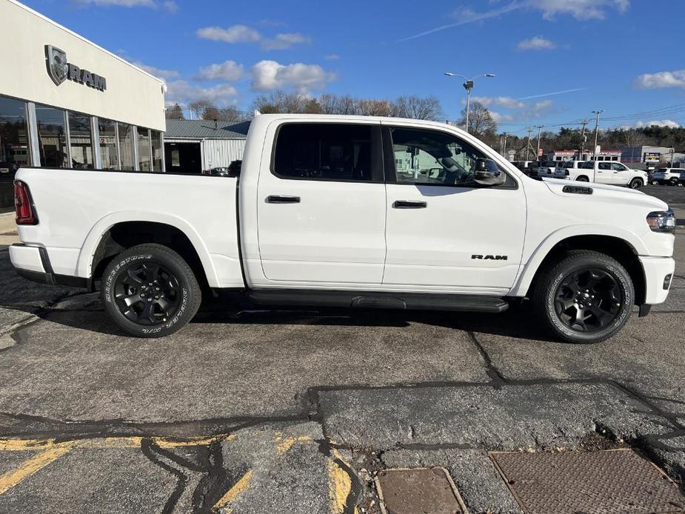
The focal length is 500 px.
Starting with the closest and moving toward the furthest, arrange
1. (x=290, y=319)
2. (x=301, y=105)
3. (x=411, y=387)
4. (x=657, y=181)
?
(x=411, y=387) → (x=290, y=319) → (x=657, y=181) → (x=301, y=105)

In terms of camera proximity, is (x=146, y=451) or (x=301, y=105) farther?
(x=301, y=105)

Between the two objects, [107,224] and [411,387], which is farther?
[107,224]

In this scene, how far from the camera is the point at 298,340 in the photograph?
15.1ft

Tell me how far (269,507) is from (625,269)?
12.3 feet

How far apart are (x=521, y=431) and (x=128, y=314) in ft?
11.3

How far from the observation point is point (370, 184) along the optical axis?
430 cm

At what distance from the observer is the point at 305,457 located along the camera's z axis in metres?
2.79

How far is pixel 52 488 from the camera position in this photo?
2.52 meters

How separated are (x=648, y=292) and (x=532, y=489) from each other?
269 centimetres

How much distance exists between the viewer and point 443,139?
14.6ft

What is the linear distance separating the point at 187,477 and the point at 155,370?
151cm

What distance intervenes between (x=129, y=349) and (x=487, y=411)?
120 inches

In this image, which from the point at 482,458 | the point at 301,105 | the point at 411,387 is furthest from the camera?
the point at 301,105

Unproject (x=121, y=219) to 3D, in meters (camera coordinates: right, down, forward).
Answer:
(-1.93, -0.33, 4.35)

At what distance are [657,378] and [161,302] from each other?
166 inches

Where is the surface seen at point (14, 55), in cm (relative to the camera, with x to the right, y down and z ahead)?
(-813, -498, 1234)

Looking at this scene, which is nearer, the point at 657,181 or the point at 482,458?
the point at 482,458

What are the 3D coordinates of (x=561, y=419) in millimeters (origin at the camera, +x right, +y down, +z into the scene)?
(1426, 1057, 3236)

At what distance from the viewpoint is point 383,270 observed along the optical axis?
438cm

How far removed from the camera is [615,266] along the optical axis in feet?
14.4

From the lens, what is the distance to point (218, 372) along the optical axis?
12.8ft

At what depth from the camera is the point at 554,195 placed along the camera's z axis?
429 cm
